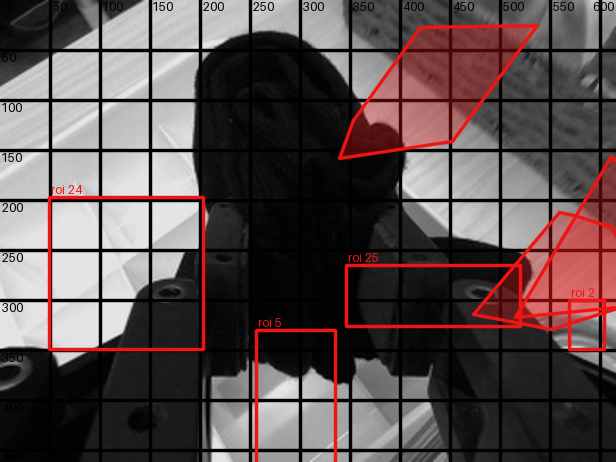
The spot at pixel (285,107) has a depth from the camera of 9.2cm.
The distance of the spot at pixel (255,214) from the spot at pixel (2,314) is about 23.2cm.
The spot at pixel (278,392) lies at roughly 20.9cm from the camera.
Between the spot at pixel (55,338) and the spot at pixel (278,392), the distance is 11.6cm.
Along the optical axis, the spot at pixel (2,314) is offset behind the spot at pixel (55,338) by 3.5cm.
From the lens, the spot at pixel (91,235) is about 25.0cm away.
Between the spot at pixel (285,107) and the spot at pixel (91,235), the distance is 20.7cm.
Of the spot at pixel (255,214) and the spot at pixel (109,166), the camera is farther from the spot at pixel (109,166).
